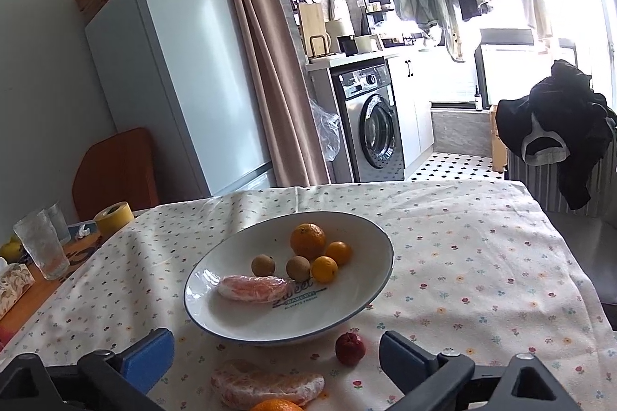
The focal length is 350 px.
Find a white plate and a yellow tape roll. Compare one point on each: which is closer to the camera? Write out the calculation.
White plate: pixel (317, 307), depth: about 31.4 cm
Yellow tape roll: pixel (119, 215), depth: about 62.7 cm
Depths: 31.4 < 62.7
Answer: white plate
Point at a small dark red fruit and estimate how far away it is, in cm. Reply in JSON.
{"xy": [348, 347], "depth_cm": 24.9}
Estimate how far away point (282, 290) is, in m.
0.330
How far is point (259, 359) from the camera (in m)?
0.282
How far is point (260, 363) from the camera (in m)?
0.277
